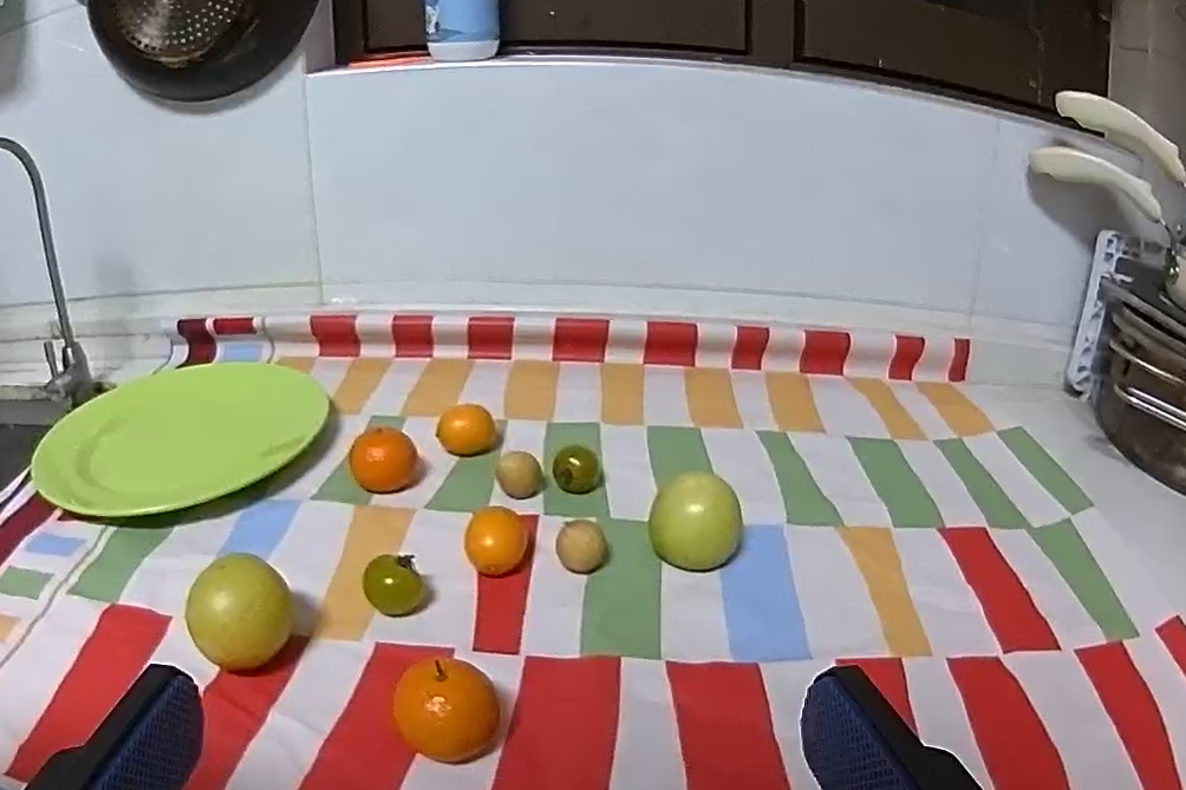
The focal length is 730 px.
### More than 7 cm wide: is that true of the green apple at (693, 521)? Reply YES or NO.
NO

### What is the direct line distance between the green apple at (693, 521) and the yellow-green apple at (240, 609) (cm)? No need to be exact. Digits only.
22

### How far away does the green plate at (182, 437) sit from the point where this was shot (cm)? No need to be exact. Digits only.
50

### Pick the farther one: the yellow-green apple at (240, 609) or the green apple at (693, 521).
green apple

